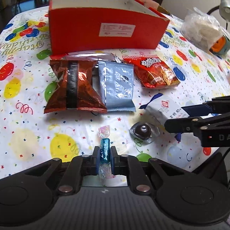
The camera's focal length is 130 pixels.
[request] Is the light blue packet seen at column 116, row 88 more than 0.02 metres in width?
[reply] Yep
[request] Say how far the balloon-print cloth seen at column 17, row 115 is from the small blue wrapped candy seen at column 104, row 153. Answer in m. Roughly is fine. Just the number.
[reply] 0.15
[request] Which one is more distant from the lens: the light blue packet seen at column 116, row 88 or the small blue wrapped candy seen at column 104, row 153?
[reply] light blue packet
